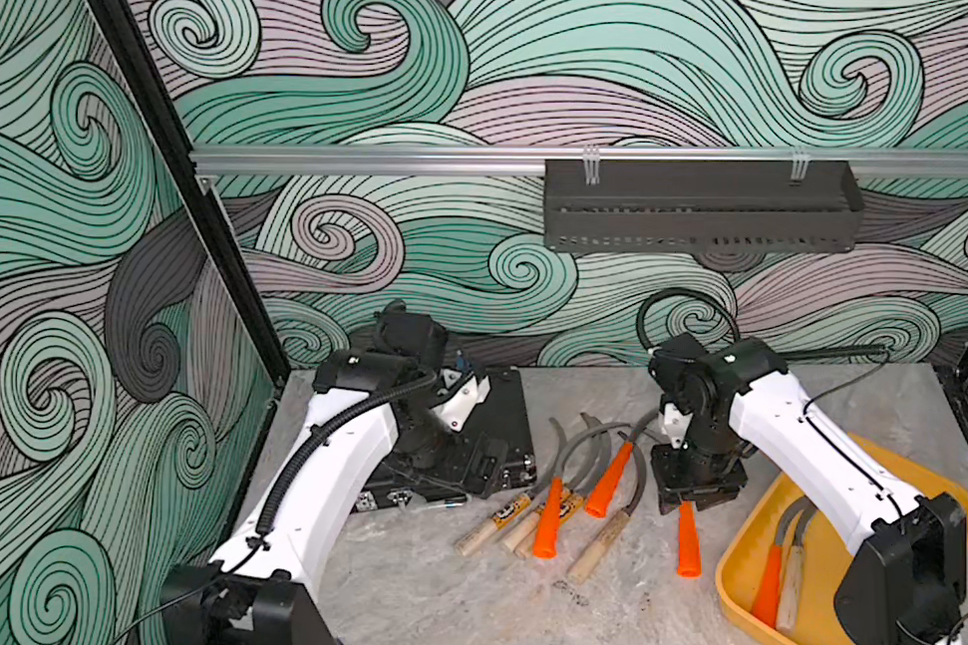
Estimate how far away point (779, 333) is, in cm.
122.6
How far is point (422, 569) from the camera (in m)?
0.998
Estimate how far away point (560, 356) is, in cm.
126.2
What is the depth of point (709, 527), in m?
1.037
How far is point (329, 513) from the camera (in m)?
0.529
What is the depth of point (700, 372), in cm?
69.4
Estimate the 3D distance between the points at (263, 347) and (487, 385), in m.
0.559
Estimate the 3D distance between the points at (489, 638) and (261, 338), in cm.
63.9
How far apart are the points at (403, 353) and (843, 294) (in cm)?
77.6
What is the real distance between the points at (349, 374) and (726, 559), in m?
0.532
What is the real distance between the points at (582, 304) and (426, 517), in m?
0.424
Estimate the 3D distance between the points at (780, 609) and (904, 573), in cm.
39.4
